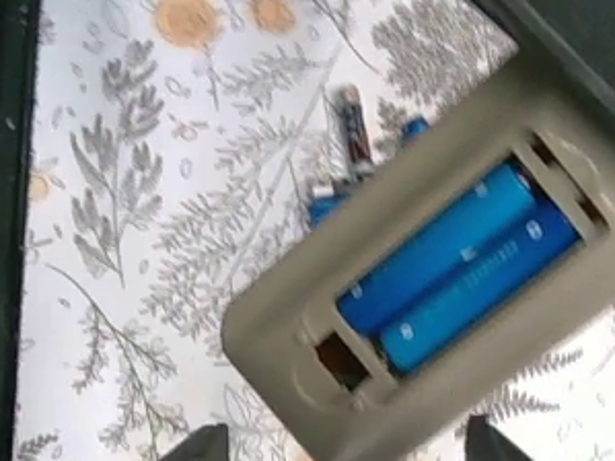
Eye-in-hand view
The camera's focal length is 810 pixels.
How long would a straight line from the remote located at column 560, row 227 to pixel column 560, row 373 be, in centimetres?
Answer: 21.4
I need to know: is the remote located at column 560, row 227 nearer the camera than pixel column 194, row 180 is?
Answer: yes
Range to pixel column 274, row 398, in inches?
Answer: 6.4
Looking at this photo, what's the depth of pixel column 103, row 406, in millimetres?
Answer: 305
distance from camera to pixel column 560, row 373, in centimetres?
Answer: 34.0
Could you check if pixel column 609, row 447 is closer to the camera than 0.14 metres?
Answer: no
